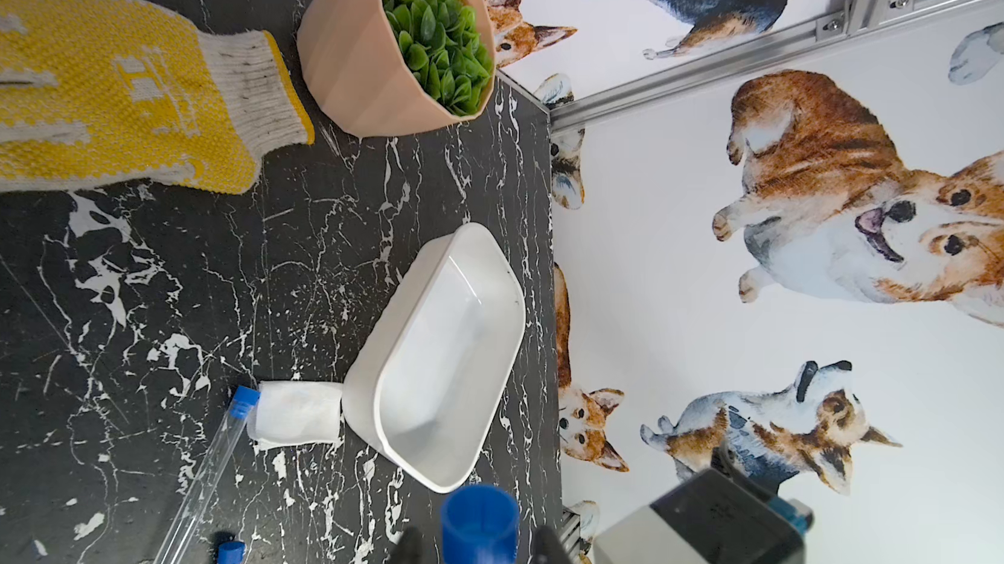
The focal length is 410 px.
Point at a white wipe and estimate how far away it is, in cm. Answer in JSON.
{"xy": [294, 415], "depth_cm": 32.1}
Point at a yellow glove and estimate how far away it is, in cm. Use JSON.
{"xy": [77, 89], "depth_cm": 22.1}
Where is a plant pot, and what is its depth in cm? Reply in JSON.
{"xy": [367, 91], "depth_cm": 30.5}
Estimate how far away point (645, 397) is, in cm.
73.8
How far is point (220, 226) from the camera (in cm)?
29.2
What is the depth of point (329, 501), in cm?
36.3
